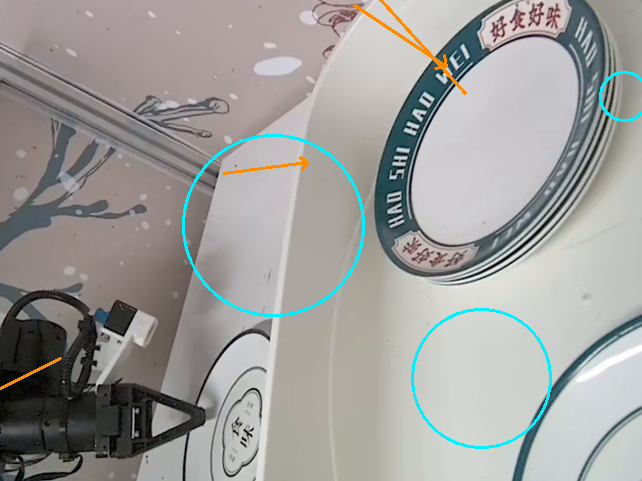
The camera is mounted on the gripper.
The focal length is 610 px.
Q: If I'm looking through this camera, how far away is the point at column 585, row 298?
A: 322 millimetres
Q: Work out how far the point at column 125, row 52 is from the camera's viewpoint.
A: 755 millimetres
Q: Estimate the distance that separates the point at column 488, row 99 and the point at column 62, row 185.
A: 630 millimetres
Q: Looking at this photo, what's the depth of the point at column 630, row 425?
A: 274 millimetres
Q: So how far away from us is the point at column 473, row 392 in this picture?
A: 358 millimetres
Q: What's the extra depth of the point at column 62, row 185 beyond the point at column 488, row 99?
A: 422 millimetres
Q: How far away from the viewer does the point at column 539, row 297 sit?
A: 346 millimetres
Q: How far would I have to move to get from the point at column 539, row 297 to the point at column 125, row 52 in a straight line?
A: 600 millimetres
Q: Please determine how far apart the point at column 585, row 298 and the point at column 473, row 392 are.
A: 82 millimetres
